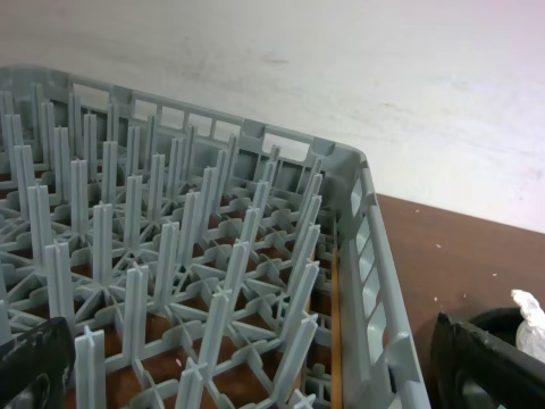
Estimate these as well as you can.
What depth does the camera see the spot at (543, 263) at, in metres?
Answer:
Looks like 0.559 metres.
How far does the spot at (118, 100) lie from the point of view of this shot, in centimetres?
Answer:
Estimated at 50.8 centimetres.
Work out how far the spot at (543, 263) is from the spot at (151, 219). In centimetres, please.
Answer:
Somewhere around 56.1 centimetres.
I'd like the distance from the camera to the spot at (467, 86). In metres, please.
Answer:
Roughly 0.557 metres.
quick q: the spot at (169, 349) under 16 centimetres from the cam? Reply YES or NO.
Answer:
NO.
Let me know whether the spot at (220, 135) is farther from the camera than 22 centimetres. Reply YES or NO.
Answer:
YES.
